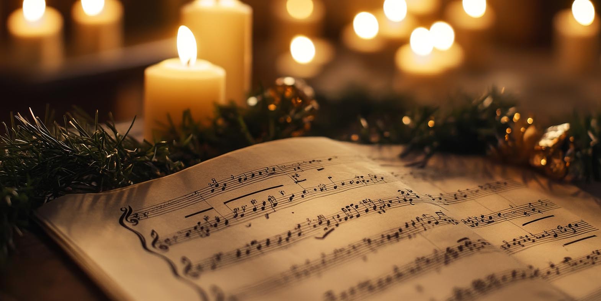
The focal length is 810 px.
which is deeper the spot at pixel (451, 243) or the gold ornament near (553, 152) The gold ornament near (553, 152)
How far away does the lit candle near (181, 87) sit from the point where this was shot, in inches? 25.4 inches
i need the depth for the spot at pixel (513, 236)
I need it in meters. 0.548 meters
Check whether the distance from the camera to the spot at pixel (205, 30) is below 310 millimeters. No
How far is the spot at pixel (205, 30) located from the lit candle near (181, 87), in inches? 5.3 inches
